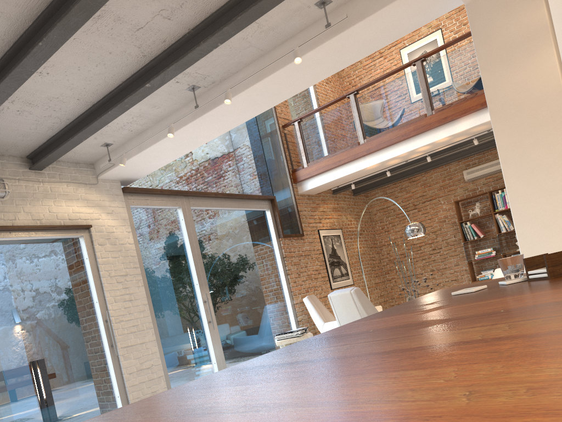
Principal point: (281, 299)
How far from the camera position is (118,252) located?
557 cm

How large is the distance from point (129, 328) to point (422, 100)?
17.9ft

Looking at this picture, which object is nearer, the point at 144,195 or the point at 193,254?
the point at 144,195

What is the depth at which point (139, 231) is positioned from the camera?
598 centimetres

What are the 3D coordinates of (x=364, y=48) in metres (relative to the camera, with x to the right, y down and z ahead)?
(0.67, -2.03, 3.85)

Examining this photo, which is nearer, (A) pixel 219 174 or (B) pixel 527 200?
(B) pixel 527 200

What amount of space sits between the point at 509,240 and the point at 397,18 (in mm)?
7094

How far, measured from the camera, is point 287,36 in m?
3.75

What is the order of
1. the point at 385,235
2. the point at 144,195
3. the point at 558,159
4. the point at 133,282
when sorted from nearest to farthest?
the point at 558,159 → the point at 133,282 → the point at 144,195 → the point at 385,235

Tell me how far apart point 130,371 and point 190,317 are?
123 centimetres

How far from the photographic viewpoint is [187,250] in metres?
6.56

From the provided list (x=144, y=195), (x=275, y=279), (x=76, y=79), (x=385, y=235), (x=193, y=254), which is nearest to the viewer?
(x=76, y=79)

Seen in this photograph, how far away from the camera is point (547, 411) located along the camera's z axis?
1.25 ft

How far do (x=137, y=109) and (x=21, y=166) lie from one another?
1.43 metres

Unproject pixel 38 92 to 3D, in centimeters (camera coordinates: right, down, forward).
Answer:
(-190, -163, 375)

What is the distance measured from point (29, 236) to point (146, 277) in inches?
57.8

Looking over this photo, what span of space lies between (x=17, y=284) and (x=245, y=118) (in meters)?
2.78

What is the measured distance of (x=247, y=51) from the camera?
3840mm

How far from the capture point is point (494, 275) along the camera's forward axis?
760 centimetres

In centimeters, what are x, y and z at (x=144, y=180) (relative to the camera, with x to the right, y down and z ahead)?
(-195, -171, 683)

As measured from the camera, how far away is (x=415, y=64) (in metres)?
7.28

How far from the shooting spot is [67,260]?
16.9ft
